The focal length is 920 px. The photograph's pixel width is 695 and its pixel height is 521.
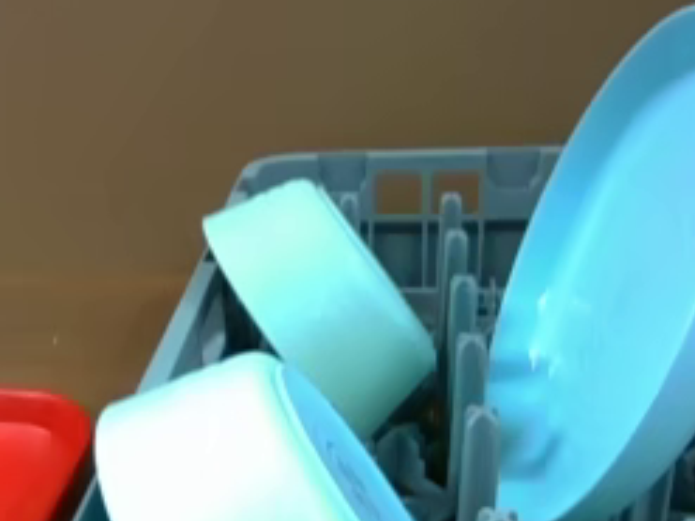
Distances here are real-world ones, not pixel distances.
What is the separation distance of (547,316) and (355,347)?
0.352 ft

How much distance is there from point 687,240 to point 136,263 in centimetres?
40.2

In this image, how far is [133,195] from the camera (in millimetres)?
618

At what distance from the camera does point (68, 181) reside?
0.62 meters

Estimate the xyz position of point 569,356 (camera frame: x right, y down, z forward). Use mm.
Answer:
(90, 40, 402)

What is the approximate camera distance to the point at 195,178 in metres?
0.61

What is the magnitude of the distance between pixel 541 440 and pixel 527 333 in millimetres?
55

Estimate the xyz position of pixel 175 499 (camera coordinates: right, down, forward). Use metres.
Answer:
(-0.041, 0.057, 0.214)

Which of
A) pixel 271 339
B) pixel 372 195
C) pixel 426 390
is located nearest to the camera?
pixel 271 339

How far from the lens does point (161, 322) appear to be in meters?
0.57

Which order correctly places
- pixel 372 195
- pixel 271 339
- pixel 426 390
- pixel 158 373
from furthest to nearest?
pixel 372 195, pixel 426 390, pixel 271 339, pixel 158 373

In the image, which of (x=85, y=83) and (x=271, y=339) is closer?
(x=271, y=339)

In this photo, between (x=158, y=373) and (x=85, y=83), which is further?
(x=85, y=83)

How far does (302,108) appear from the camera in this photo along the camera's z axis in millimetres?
591

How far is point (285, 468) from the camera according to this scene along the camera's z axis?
8.51 inches

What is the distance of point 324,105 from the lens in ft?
1.94

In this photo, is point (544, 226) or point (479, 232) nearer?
point (544, 226)

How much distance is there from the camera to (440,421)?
0.42 meters

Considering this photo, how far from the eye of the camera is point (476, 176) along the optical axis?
0.55 metres

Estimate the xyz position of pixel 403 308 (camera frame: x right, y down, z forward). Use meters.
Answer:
(0.020, 0.019, 0.367)

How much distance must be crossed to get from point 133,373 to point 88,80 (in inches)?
8.06

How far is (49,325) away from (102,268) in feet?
0.26

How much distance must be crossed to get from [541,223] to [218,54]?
255 millimetres
